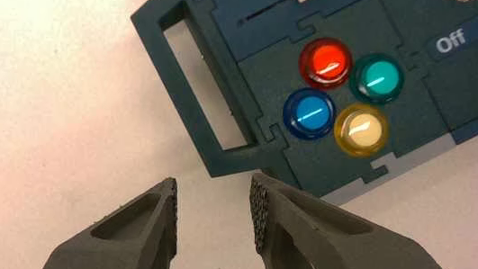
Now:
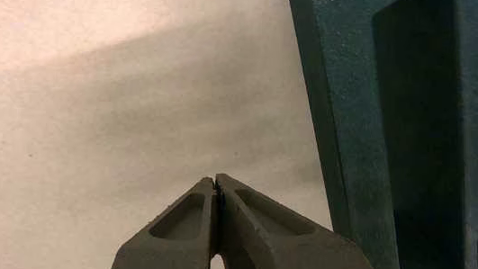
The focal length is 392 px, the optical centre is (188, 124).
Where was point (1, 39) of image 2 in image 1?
[27, 99]
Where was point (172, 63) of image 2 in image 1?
[119, 96]
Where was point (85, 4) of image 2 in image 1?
[69, 73]
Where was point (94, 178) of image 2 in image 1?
[84, 176]
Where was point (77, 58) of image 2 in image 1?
[67, 102]
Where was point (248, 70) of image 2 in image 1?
[163, 92]
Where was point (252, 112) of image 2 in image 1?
[171, 117]
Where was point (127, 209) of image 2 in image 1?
[106, 195]
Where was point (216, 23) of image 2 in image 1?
[139, 70]
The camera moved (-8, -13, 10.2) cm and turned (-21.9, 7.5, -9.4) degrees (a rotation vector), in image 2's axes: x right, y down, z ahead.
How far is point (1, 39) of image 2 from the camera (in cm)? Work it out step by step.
In image 1: (27, 99)
Lens distortion: small
Corrected for the turn = (27, 99) rotated by (21.9, -7.5, 9.4) degrees = (-41, -109)
Parallax in y = -109 - 39 = -148 px
Pixels from centre = -109 - 124 = -233 px
Depth = (focal length * move down - pixels from centre * move ahead) / parallax = (392 * (-13) - (-233) * 10.2) / (-148) = (-5096 - (-2376.6)) / (-148) = -2719.4 / (-148) = 18.4 cm
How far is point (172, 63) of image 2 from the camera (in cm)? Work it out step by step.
In image 1: (119, 96)
Lens distortion: small
Corrected for the turn = (119, 96) rotated by (21.9, -7.5, 9.4) degrees = (73, -89)
Parallax in y = -89 - 63 = -152 px
Pixels from centre = -89 - 124 = -213 px
Depth = (focal length * move down - pixels from centre * move ahead) / parallax = (392 * (-13) - (-213) * 10.2) / (-152) = (-5096 - (-2172.6)) / (-152) = -2923.4 / (-152) = 19.2 cm
